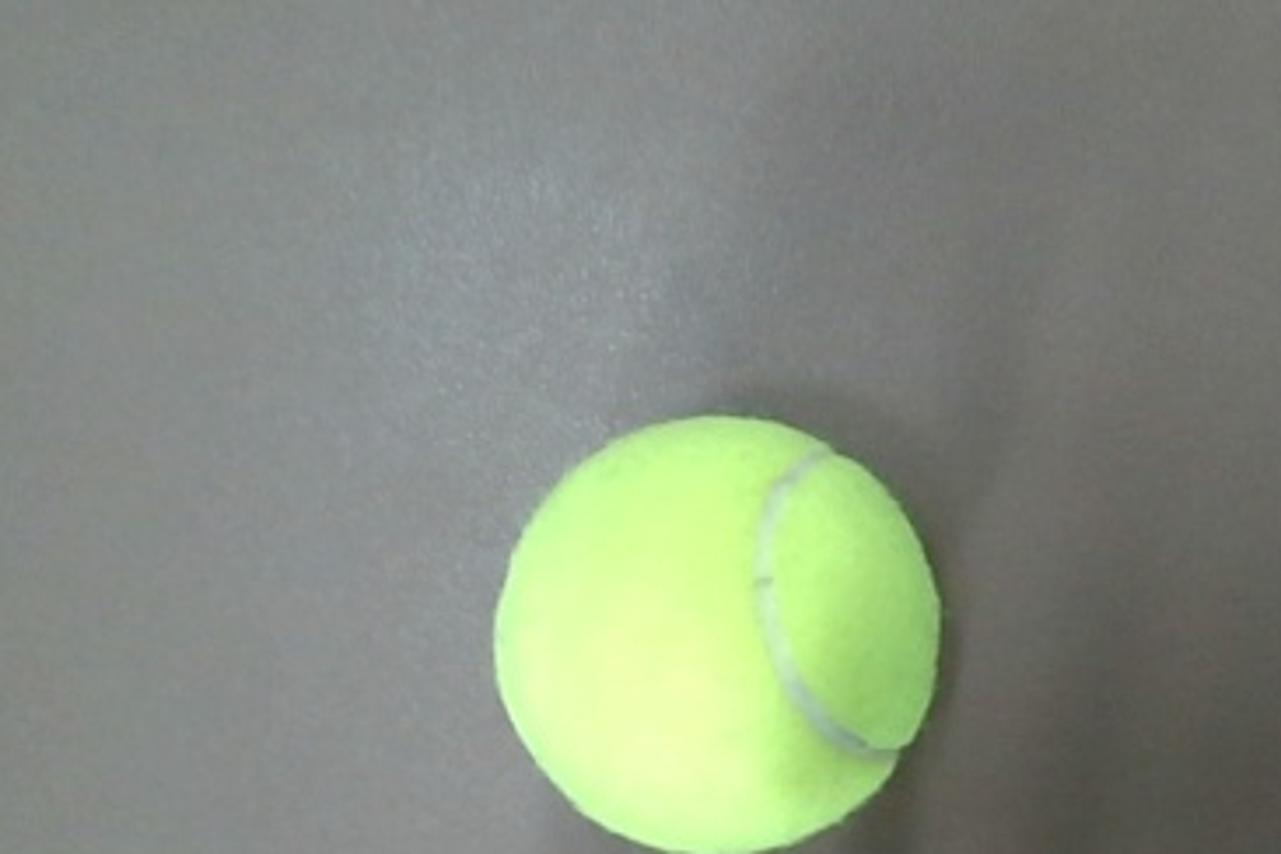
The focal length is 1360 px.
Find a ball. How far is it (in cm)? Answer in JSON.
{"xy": [712, 635], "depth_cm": 18.8}
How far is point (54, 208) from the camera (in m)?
0.233
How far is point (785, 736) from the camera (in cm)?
19.2
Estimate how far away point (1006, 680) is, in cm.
23.9
